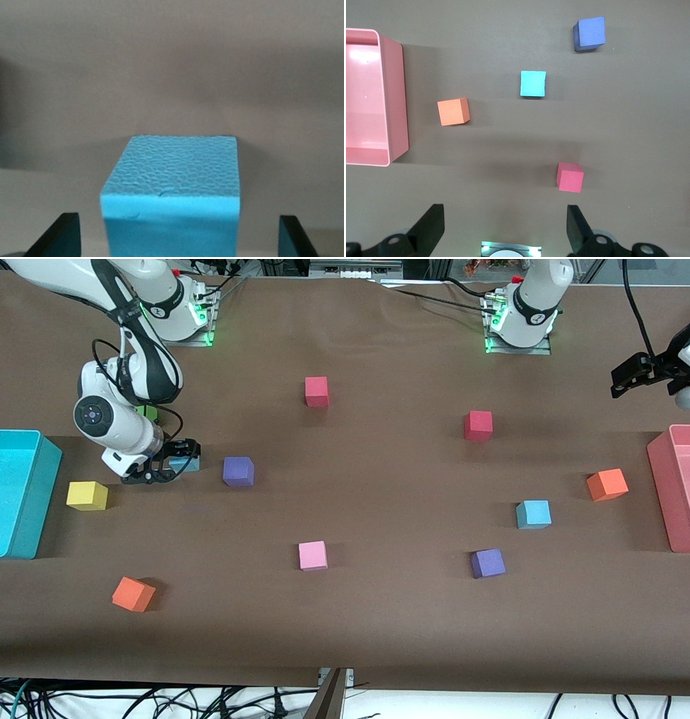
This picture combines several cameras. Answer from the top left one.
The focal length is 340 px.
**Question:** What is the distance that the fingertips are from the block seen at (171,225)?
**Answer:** 2.6 centimetres

